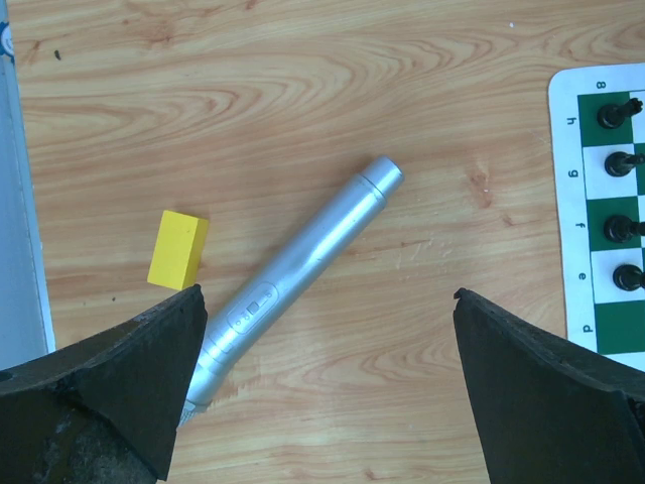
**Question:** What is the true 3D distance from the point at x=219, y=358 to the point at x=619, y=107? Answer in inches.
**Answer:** Roughly 12.4 in in a straight line.

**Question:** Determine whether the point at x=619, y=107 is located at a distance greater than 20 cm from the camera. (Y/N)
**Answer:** Y

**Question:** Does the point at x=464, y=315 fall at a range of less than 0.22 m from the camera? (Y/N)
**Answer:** Y

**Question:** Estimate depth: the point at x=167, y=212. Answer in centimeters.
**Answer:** Maybe 29.2 cm.

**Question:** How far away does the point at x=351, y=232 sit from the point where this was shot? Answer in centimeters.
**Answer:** 28.7 cm.

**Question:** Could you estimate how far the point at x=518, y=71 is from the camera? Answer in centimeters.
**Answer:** 30.6 cm, roughly.

